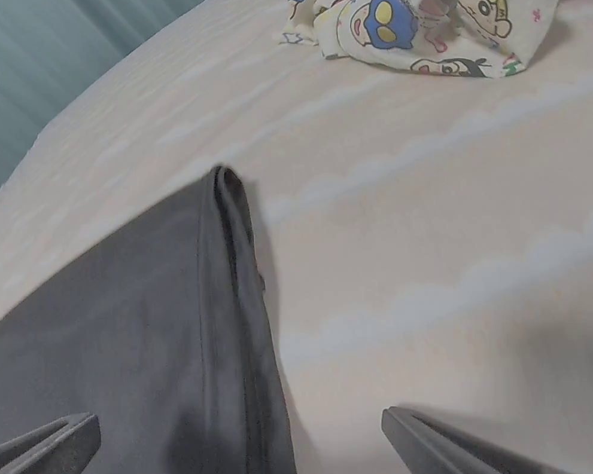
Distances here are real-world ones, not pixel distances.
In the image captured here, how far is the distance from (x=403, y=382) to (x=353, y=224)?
0.073 m

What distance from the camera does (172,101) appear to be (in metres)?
0.349

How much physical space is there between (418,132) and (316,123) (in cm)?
6.7

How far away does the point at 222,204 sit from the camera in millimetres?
160

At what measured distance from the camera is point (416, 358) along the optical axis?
0.105 meters

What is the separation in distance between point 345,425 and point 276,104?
0.217m

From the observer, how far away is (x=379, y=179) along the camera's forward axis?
0.512ft

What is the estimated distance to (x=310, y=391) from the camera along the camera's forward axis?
111 mm

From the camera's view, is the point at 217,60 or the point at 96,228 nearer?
the point at 96,228

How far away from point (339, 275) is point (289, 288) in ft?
0.077

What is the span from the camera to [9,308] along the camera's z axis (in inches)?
10.09

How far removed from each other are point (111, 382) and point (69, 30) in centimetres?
170.6

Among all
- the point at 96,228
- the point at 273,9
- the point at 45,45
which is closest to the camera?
the point at 96,228

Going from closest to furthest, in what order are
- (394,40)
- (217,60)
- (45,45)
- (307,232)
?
(307,232), (394,40), (217,60), (45,45)

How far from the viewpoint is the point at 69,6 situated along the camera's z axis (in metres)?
0.983

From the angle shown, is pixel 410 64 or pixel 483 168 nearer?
pixel 483 168

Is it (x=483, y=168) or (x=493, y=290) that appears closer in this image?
(x=493, y=290)

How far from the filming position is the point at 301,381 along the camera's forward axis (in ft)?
0.375

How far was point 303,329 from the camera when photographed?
127 mm

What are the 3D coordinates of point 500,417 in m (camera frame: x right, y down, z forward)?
(0.068, 0.055, 0.083)

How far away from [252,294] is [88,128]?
608 millimetres

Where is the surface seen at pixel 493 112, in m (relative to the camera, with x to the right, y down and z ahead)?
(0.106, -0.066, 0.151)

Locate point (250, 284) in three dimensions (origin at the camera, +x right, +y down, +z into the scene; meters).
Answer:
(-0.020, 0.021, 0.134)
